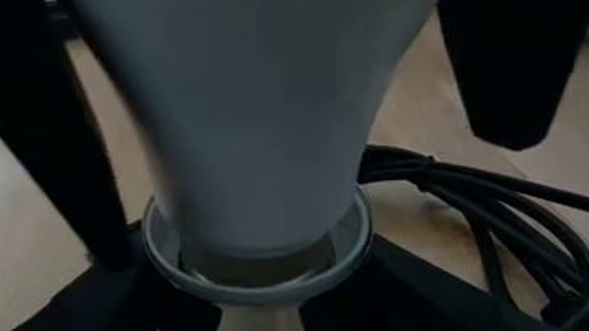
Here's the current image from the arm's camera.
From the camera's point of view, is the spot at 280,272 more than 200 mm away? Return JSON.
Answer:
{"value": false}
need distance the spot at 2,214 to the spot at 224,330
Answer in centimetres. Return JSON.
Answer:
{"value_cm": 19.3}
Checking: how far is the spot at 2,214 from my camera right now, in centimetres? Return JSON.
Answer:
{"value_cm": 23.2}
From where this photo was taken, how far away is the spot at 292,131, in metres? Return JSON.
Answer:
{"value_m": 0.069}
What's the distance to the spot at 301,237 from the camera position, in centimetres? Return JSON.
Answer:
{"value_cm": 8.2}
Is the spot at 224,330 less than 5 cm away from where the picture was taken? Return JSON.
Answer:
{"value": false}
